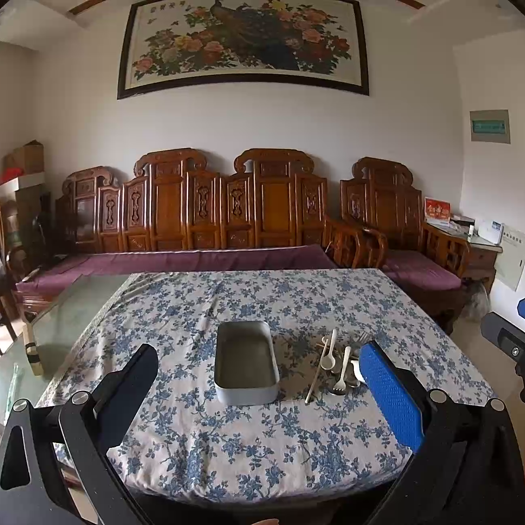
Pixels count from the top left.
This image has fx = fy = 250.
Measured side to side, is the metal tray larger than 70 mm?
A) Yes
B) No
A
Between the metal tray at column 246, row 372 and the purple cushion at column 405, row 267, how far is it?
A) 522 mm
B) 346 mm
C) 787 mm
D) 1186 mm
D
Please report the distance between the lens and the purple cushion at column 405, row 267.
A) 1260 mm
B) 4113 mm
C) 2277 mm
A
